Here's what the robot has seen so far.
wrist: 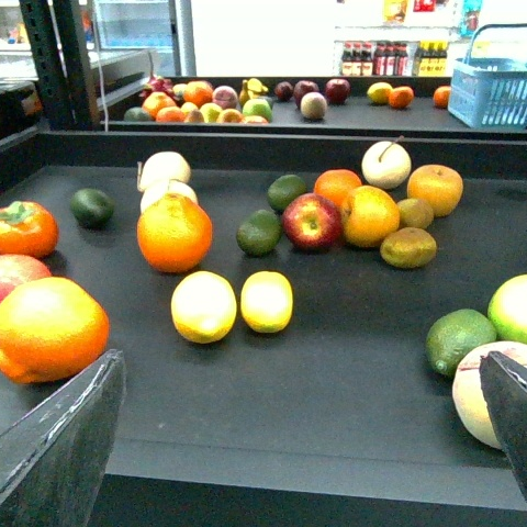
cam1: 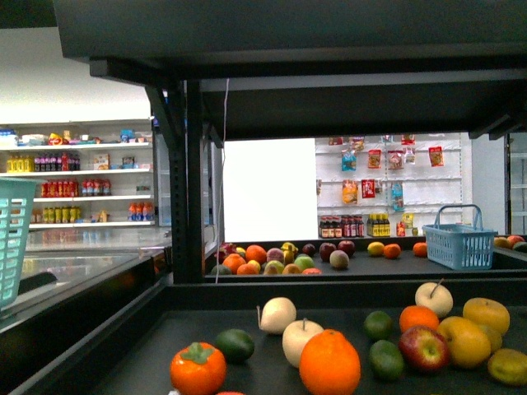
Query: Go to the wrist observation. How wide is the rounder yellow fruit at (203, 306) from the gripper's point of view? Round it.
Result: 7 centimeters
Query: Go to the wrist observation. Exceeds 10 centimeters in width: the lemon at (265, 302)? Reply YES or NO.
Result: NO
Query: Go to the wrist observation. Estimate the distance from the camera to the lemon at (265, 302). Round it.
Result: 47 centimeters
